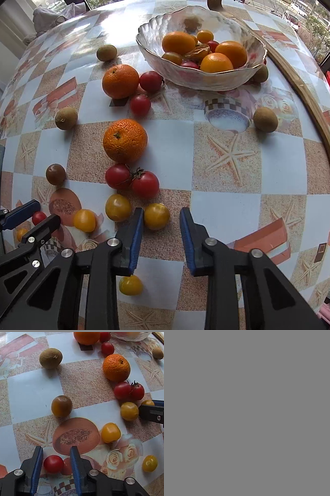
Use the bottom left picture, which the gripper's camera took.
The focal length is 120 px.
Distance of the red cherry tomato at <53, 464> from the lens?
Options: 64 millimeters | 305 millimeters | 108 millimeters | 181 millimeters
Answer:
108 millimeters
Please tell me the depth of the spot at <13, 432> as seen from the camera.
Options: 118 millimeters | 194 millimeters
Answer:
118 millimeters
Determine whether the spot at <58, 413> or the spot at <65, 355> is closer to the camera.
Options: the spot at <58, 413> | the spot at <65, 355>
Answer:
the spot at <58, 413>
